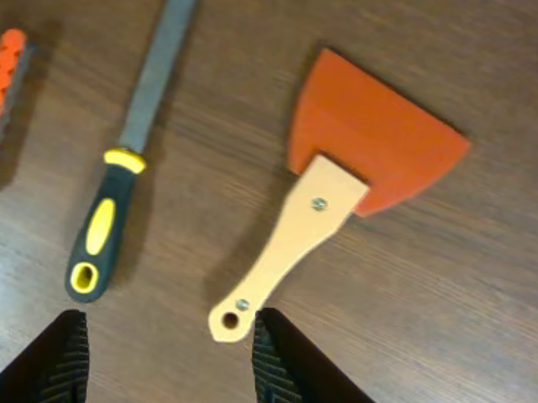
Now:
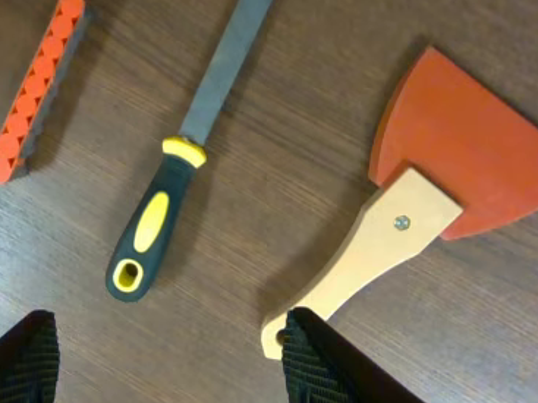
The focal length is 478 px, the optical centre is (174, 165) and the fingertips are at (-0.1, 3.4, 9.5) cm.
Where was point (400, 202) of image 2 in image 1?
[316, 187]
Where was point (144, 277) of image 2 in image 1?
[99, 278]
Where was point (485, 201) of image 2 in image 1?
[387, 178]
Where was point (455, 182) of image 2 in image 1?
[359, 164]
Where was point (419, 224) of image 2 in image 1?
[333, 204]
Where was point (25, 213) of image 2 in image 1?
out of view
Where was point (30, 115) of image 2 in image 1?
out of view
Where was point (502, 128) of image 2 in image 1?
[394, 113]
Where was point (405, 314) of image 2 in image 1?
[336, 289]
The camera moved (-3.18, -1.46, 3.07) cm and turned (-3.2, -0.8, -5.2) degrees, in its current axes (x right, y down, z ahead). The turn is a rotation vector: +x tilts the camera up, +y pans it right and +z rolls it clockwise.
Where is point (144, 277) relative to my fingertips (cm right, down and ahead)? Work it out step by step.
Match in image 1: (99, 278)
Lens distortion: small
With the camera's turn undone = (99, 278) rotated by (3.2, 0.8, 5.2) degrees = (98, 243)
Shift in x = 98 − 144 = -46 px
Pixels from centre = 98 − 174 = -76 px
Depth = (focal length × move right − pixels from centre × move ahead) / shift = (478 × (-3.18) − (-76) × 3.07) / (-46) = (-1520.04 − (-233.32)) / (-46) = -1286.72 / (-46) = 28.0 cm
Right of the camera = (x − centre x) × depth / focal length = (144 − 174) × 28.0 / 478 = -1.8 cm
Down from the camera = (y − centre y) × depth / focal length = (277 − 165) × 28.0 / 478 = 6.6 cm
From the fingertips = (right, down, depth) − fingertips = (-1.8, 6.6, 28.0) − (-0.1, 3.4, 9.5) = (-1.7, 3.2, 18.5) cm
Between the fingers? no
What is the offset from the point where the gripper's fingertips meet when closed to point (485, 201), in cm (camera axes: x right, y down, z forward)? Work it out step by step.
Match in image 1: (387, 178)
Lens distortion: small
With the camera's turn undone = (387, 178) rotated by (3.2, 0.8, 5.2) degrees = (394, 171)
Shift in x = 394 − 485 = -91 px
Pixels from centre = 394 − 174 = 220 px
Depth = (focal length × move right − pixels from centre × move ahead) / shift = (478 × (-3.18) − 220 × 3.07) / (-91) = (-1520.04 − 675.4) / (-91) = -2195.44 / (-91) = 24.1 cm
Right of the camera ≈ 15.9 cm
Down from the camera ≈ 1.8 cm
From the fingertips = (right, down, depth) − fingertips = (15.9, 1.8, 24.1) − (-0.1, 3.4, 9.5) = (16.0, -1.6, 14.6) cm
Between the fingers? no
